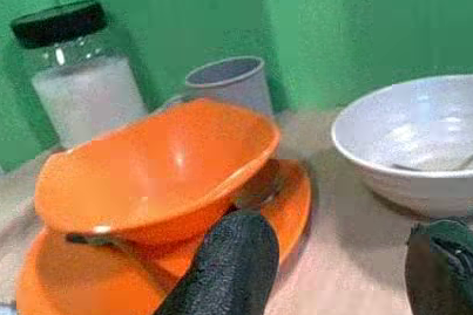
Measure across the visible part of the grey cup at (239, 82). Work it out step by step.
Actual size: about 8.1 cm
Opposite edges: (189, 73), (267, 87)
Size in the image = sqrt((267 - 189)^2 + (87 - 73)^2) = 79 px
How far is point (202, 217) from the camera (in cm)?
30.6
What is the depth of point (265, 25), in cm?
48.6
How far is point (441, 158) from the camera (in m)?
0.376
